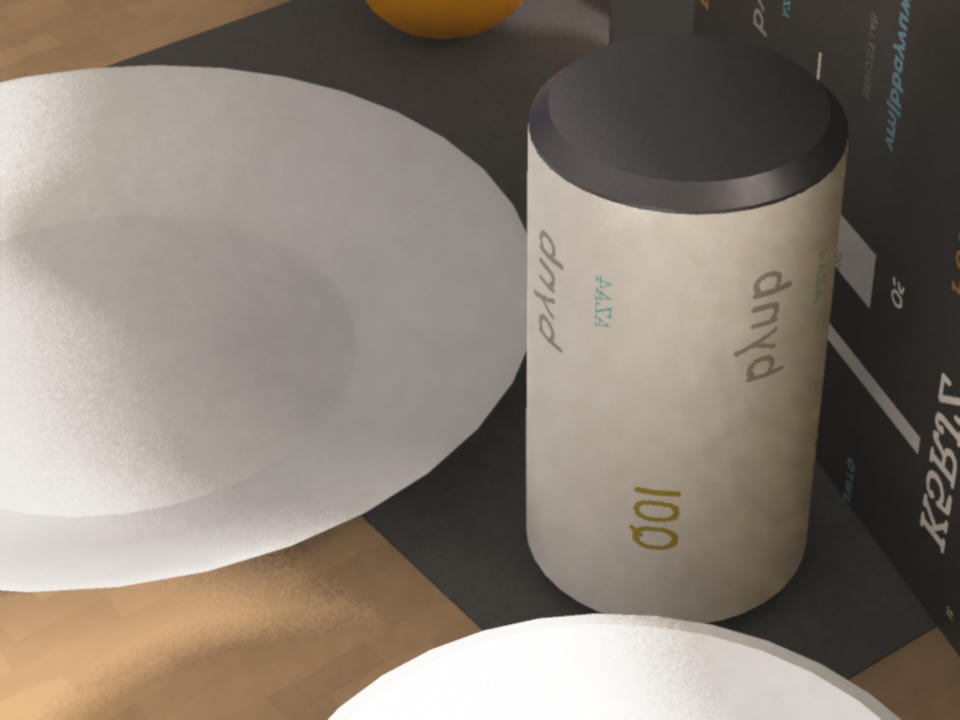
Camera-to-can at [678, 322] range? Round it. 46cm
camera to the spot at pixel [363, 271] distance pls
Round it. 62cm
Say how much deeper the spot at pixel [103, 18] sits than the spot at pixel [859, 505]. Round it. 20cm
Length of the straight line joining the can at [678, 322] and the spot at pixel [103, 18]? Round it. 35cm
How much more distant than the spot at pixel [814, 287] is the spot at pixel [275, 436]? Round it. 10cm
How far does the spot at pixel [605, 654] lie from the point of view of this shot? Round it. 46cm
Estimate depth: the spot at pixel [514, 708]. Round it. 46cm
